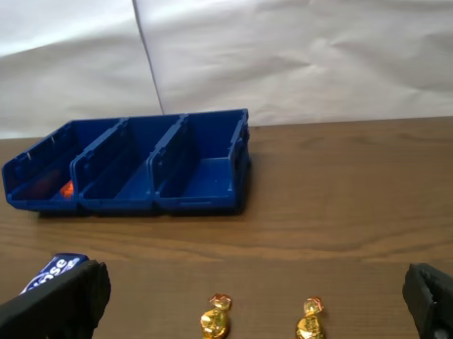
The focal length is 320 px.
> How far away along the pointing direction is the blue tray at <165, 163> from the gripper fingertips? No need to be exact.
279 mm.
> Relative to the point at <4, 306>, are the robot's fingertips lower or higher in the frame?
Higher.
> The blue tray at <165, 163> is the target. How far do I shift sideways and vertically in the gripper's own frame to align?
Left: 123 mm, then down: 112 mm.
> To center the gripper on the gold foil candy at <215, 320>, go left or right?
Left.
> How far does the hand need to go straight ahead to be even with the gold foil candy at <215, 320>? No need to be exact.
96 mm.
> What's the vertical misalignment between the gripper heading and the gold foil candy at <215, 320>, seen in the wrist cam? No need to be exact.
Down: 161 mm.
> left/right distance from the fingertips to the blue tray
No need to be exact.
Left: 123 mm.
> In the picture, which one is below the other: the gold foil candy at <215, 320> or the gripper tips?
The gold foil candy at <215, 320>.
